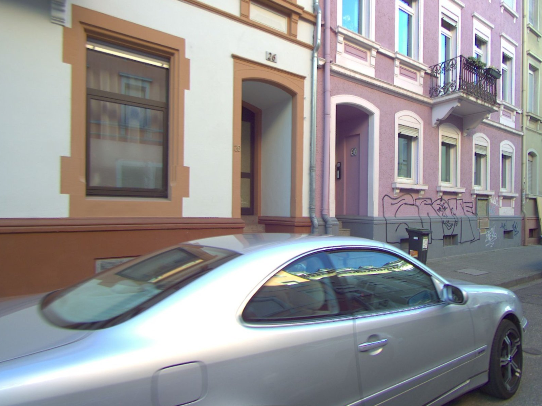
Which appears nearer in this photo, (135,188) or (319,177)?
(135,188)

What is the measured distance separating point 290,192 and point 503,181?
10632mm

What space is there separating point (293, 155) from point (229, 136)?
1.53 meters

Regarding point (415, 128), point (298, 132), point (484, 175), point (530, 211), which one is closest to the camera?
point (298, 132)

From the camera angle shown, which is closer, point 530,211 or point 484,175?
point 484,175

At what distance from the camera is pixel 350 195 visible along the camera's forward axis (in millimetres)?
8810

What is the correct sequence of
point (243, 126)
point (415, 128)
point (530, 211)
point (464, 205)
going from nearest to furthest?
1. point (243, 126)
2. point (415, 128)
3. point (464, 205)
4. point (530, 211)

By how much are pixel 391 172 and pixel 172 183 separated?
566 centimetres

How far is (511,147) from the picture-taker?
42.0 ft

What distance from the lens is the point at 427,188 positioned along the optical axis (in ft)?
31.3

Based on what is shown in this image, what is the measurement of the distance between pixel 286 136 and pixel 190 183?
8.00ft

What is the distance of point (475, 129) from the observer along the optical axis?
11.2 metres

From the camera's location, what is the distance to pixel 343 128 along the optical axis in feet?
29.4

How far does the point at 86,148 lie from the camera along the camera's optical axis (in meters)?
4.98

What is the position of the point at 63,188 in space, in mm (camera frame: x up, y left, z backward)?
(180, 2772, -4521)

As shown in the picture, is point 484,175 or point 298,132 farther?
point 484,175

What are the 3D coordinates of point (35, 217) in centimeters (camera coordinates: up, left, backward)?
(-18, 303, -435)

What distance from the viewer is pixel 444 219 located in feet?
32.8

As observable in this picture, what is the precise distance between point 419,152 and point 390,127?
1.41m

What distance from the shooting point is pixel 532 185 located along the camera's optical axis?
1414 cm

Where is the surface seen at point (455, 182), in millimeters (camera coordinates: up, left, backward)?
(630, -5813, -10409)

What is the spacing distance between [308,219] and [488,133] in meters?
8.95

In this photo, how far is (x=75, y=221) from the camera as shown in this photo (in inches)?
179
